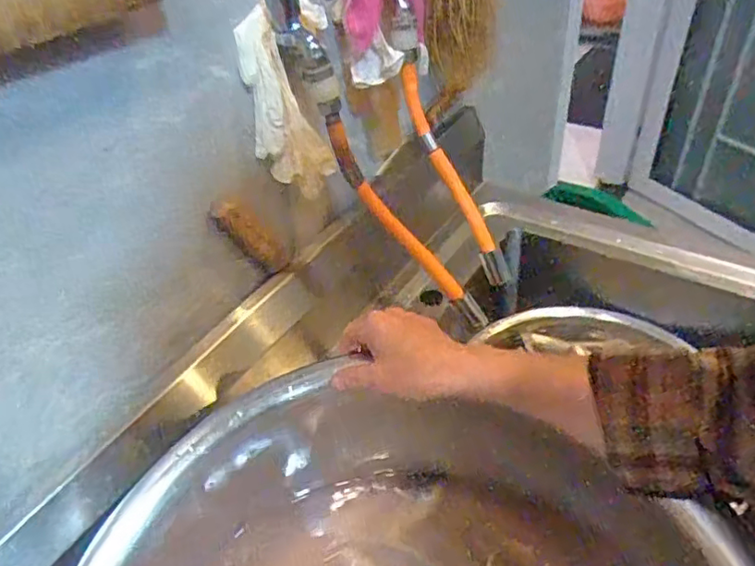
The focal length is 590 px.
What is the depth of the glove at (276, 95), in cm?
56.1
